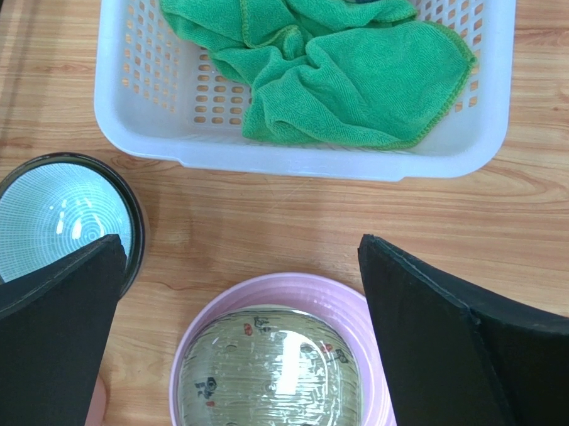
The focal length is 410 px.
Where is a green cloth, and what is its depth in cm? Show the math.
Position in the image: (354, 70)
Edges: (207, 48), (461, 91)
Span in pixels = sqrt((461 - 207)^2 + (91 - 48)^2) = 258 px
Actual span ≈ 19.3 cm
Depth = focal length * actual span / span in pixels = 410 * 19.3 / 258 = 30.7 cm
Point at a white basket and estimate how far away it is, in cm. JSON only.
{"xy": [170, 107], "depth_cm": 33.8}
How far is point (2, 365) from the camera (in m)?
0.075
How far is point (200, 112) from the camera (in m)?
0.363
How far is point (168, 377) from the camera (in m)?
0.358
